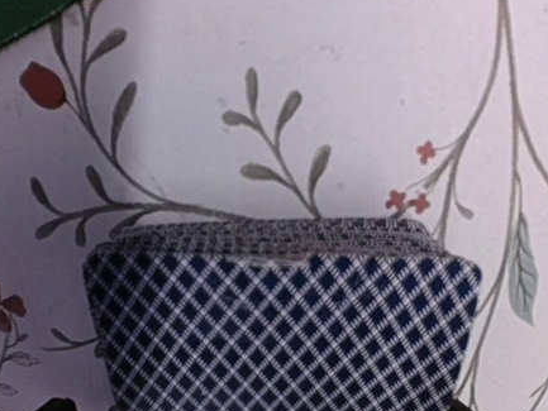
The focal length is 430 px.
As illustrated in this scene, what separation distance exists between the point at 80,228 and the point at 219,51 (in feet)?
0.15

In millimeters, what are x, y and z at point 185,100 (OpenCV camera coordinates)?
(-16, -19, 76)

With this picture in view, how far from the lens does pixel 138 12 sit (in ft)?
0.23

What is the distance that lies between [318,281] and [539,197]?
0.06 m

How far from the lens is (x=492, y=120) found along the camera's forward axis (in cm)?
7.8

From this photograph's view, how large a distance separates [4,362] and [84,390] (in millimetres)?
24

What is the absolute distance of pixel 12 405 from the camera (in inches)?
3.86

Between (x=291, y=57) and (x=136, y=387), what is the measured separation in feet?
0.22

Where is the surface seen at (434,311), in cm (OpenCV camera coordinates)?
(2.5, 1.6, 6.3)

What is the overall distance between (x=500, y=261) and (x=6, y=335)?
119 millimetres

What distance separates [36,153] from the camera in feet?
0.26

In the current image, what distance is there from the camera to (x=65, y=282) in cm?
8.7

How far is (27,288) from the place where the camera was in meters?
0.09

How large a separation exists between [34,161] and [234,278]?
49 mm

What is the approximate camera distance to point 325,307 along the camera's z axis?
6.4 cm

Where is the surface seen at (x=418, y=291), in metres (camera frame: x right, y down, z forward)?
(0.022, 0.013, 0.062)

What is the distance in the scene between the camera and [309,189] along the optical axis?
0.08 metres

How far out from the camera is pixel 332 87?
76 millimetres
